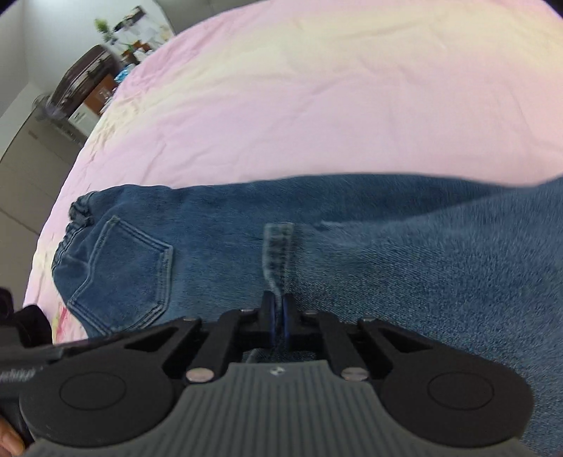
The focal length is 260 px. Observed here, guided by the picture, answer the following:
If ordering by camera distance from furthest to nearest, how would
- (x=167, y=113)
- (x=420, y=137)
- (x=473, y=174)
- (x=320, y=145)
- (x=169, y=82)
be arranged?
(x=169, y=82) > (x=167, y=113) > (x=320, y=145) > (x=420, y=137) > (x=473, y=174)

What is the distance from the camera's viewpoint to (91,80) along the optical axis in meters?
1.134

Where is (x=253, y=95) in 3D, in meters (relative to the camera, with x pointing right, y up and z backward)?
(-0.036, 0.184, -0.307)

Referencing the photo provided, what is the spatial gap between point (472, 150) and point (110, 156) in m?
0.615

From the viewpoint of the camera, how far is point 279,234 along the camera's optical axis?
0.520ft

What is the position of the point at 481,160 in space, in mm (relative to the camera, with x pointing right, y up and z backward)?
(149, 56, -147)

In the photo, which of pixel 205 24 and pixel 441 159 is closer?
pixel 441 159

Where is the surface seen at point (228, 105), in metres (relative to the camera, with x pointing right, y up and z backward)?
(-0.072, 0.179, -0.324)

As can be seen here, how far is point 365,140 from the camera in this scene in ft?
0.654

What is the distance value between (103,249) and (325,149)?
0.874ft

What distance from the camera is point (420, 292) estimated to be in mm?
124

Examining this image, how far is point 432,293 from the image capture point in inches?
4.76

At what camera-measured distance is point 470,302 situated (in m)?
0.110

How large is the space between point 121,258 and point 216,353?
241mm

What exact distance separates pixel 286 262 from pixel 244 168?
0.437 ft

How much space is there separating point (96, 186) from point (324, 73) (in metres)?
0.467

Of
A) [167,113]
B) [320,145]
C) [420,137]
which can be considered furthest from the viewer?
[167,113]

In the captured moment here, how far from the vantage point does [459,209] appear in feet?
0.434

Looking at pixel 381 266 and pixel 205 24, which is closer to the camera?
pixel 381 266

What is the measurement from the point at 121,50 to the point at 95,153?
1.307 m

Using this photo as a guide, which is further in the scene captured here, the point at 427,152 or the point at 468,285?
the point at 427,152

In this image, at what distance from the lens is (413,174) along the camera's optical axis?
0.515ft

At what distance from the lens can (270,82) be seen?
303 millimetres
